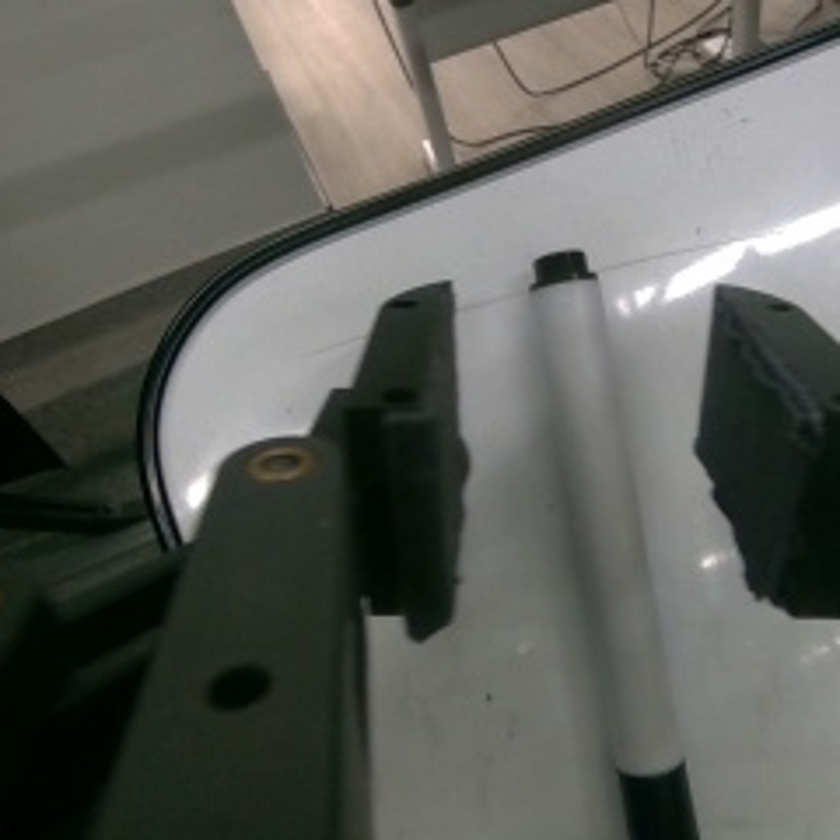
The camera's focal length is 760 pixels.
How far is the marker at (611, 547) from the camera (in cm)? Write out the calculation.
True size ~ 1.0 cm
Opposite edges: (576, 554), (642, 542)
Size in the image = sqrt((642 - 576)**2 + (554 - 542)**2) = 67 px
Depth = focal length * true size / size in the image = 760 * 1.0 / 67 = 11.3 cm
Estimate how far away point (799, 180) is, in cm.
12.5
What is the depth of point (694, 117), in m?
0.124
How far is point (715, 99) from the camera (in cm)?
12.5
